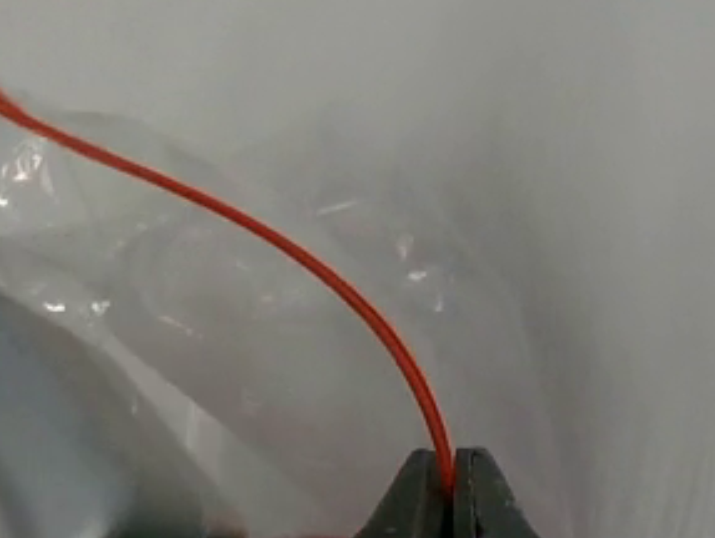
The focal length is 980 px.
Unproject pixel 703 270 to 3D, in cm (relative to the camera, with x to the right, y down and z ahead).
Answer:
(10.2, 0.0, 27.8)

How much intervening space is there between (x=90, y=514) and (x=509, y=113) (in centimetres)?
23.4

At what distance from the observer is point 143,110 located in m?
0.354

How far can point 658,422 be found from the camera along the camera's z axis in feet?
0.898

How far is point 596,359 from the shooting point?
284mm

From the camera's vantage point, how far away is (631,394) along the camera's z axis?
0.278 m

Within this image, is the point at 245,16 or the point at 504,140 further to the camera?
the point at 245,16

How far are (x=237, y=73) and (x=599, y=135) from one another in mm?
126

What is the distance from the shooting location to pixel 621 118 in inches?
11.65

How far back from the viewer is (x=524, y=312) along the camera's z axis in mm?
294

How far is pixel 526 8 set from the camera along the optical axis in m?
0.314

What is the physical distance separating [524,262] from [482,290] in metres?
0.015

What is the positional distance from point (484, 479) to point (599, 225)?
181 millimetres

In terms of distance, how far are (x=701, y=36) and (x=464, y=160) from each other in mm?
82

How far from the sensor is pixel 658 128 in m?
0.291

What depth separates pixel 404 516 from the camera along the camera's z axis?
109 millimetres

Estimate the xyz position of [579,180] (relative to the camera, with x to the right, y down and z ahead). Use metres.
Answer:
(0.068, -0.027, 0.297)

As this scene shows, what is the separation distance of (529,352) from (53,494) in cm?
20.6

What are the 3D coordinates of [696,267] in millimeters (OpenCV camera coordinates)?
(100, -1, 279)
